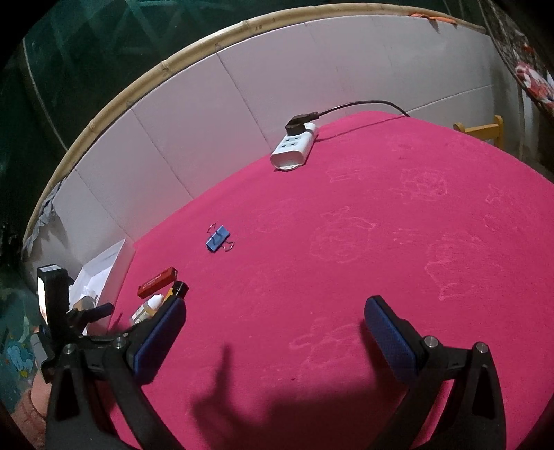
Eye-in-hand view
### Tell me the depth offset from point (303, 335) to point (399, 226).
2.1 centimeters

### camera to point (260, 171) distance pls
37.1 centimeters

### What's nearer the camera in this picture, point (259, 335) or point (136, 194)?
Point (259, 335)

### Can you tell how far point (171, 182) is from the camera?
39.6 centimeters

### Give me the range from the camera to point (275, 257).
20.4 centimeters

